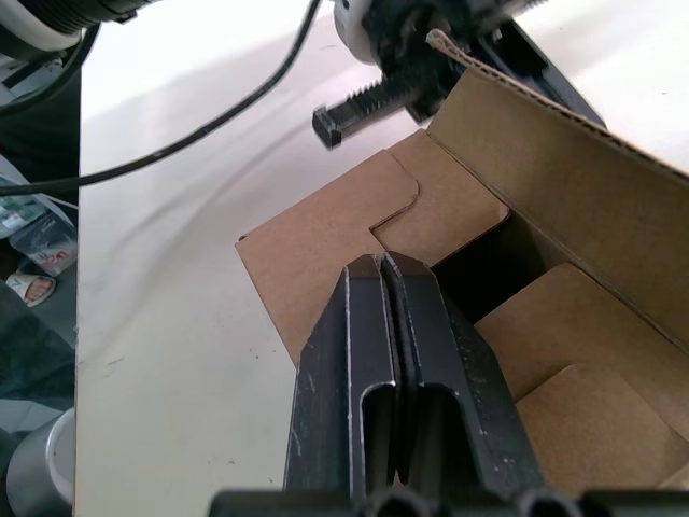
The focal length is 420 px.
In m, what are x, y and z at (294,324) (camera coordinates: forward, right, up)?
(0.104, -0.013, -0.017)

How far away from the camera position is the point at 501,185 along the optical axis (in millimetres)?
109

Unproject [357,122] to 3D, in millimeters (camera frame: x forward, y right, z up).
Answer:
(142, 4, 45)

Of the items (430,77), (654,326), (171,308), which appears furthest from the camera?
(171,308)

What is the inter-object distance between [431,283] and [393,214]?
37mm

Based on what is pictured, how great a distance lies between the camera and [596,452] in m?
0.08

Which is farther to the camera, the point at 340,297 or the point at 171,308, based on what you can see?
the point at 171,308

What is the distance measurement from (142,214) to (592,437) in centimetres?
23.5

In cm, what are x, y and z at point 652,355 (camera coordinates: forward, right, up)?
(8.2, 6.0, -1.9)

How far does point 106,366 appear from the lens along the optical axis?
0.19 m

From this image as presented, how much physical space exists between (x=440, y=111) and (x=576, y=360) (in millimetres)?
77

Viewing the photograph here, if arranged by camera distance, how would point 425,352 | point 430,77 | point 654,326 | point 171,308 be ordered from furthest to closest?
point 171,308 > point 430,77 > point 654,326 > point 425,352

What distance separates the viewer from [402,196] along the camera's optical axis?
11.8cm

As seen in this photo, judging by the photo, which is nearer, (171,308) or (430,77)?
(430,77)

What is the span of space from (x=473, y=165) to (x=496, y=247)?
0.078 ft

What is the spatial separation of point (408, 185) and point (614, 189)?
51 millimetres

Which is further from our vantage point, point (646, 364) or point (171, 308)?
point (171, 308)

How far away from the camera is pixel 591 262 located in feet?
0.30

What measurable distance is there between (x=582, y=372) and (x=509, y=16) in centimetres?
11.0

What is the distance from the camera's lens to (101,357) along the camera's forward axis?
0.19 meters

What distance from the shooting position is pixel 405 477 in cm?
6.5

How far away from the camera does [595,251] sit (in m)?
0.09

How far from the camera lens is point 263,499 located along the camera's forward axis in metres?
0.05
